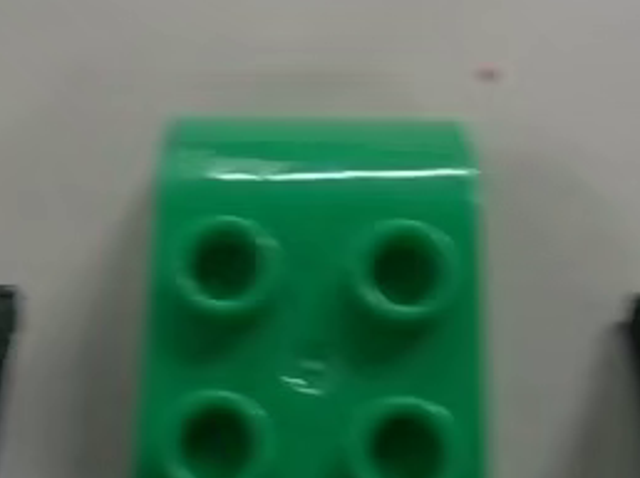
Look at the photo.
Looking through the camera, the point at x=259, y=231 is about 8.7 centimeters away.
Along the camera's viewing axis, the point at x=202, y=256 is 8.8 centimeters out.
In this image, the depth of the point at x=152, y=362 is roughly 8.5 centimeters.
